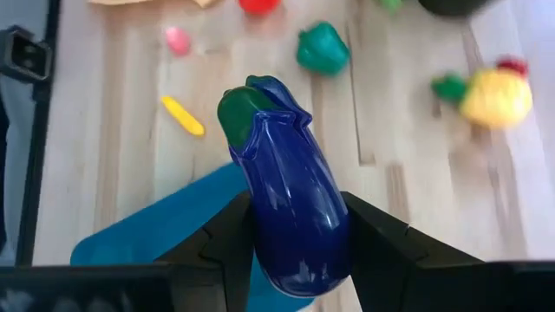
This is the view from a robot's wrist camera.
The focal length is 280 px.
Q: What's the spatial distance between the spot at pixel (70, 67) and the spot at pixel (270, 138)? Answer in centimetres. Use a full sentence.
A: The distance of the spot at pixel (70, 67) from the spot at pixel (270, 138) is about 38.2 centimetres.
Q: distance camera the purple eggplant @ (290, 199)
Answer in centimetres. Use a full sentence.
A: The camera sees the purple eggplant @ (290, 199) at a depth of 8.5 centimetres.
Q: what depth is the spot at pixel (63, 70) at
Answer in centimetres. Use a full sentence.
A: In this image, the depth of the spot at pixel (63, 70) is roughly 35.3 centimetres.
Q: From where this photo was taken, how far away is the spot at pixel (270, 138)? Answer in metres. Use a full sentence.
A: The spot at pixel (270, 138) appears at a camera distance of 0.090 metres.
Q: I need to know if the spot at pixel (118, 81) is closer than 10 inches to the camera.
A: no
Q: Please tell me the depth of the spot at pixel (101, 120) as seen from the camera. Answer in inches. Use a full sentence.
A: In this image, the depth of the spot at pixel (101, 120) is roughly 13.2 inches.
